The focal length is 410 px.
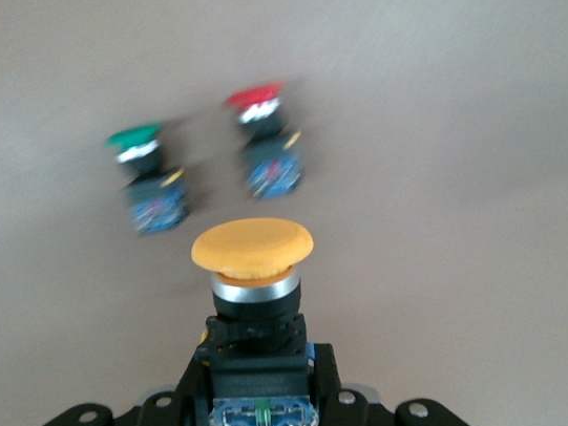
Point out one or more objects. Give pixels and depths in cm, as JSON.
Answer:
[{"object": "yellow button", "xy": [254, 274], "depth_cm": 12.2}]

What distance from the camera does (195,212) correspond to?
0.341m

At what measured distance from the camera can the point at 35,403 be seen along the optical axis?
412 mm

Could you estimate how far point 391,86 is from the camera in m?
0.304

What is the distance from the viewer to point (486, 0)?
283 millimetres

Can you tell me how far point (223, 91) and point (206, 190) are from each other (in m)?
0.080

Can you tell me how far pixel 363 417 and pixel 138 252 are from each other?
29.0 centimetres

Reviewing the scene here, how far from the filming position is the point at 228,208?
340mm

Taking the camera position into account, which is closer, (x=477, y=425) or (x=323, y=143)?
(x=323, y=143)

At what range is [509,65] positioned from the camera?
0.974ft

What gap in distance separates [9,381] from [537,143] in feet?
1.738

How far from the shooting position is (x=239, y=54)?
0.300 metres

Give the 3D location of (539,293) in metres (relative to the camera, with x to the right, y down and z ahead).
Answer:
(0.229, 0.072, 0.357)

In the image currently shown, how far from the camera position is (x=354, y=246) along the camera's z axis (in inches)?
13.66

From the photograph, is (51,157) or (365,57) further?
(51,157)

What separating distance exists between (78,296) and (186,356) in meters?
0.114

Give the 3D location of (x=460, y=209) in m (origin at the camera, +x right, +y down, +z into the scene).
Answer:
(0.146, -0.003, 0.334)

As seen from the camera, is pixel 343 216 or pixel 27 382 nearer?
pixel 343 216
